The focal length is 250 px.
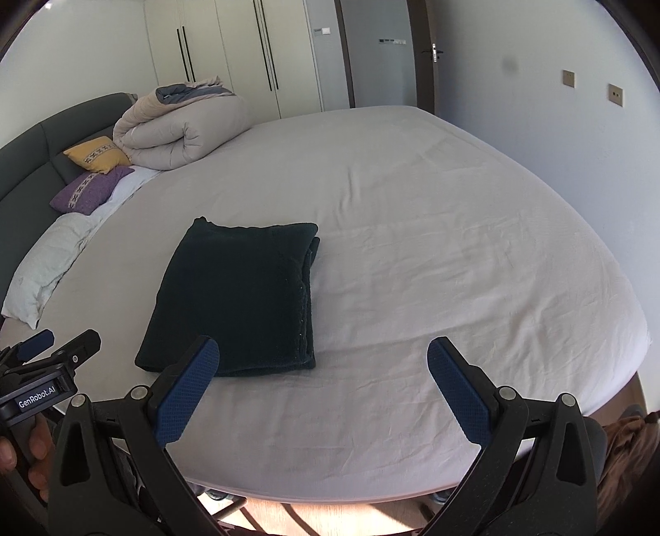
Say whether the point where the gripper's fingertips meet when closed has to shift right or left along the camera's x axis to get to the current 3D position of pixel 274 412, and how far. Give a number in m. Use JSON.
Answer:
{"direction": "left", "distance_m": 0.055}

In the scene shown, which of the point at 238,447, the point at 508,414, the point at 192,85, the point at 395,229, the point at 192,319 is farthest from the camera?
the point at 192,85

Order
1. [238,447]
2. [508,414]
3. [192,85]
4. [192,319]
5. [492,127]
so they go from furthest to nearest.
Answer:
[492,127], [192,85], [192,319], [238,447], [508,414]

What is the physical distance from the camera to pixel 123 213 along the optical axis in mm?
783

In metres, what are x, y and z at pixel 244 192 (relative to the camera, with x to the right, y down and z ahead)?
(-0.213, -0.204, 0.637)

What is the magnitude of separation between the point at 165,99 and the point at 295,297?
1283 mm

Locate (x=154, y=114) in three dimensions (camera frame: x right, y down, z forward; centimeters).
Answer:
(-86.6, -78.6, 91.0)

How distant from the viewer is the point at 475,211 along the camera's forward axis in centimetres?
42.5

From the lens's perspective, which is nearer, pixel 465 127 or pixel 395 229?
pixel 395 229

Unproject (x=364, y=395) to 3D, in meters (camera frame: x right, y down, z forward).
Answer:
(0.040, 0.129, 0.239)

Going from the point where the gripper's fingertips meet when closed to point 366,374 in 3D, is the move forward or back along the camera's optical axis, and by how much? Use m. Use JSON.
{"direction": "forward", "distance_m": 0.126}

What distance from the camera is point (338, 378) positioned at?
0.26 meters

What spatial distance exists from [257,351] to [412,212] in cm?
36.3

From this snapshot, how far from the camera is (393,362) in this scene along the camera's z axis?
26.0 cm

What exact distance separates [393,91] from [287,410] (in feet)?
12.49

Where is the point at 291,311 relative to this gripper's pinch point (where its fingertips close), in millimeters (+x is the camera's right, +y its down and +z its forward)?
(-38, 9, 145)

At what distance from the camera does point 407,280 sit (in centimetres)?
34.2

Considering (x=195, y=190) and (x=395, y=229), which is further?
(x=195, y=190)

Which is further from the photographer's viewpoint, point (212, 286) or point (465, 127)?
point (465, 127)

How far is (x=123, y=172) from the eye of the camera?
38.43 inches

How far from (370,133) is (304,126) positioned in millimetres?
416

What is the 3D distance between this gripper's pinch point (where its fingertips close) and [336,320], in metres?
0.19

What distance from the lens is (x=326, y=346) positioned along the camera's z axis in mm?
291

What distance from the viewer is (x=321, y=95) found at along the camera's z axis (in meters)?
2.00

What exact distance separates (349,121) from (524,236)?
976 millimetres

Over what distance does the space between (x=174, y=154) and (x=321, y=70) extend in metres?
1.71

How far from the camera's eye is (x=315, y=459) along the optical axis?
0.20 metres
